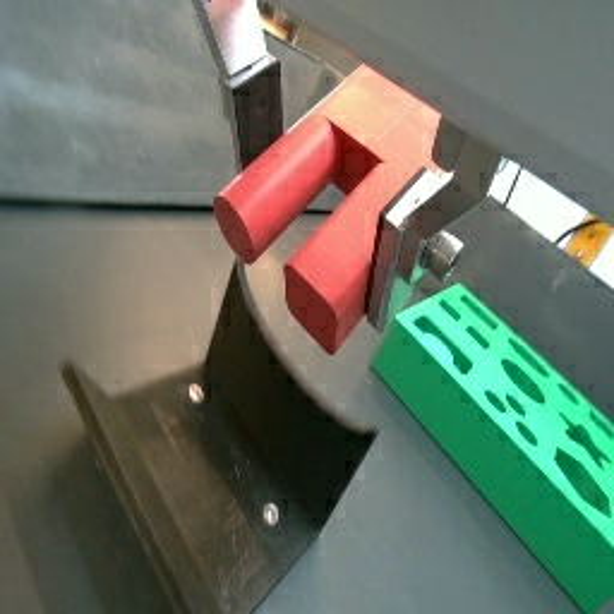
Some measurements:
i need the depth for the point at (39, 137)
(Unit: cm) Leave out the unit.
30.7

Let me check the distance from the point at (49, 87) to the point at (39, 137). (Unit: cm) Leave out the unit.
3.7

If you measured straight from the point at (308, 298) to the point at (394, 483) with a ruler, what would you get in cm? Leave out the unit.
21.0

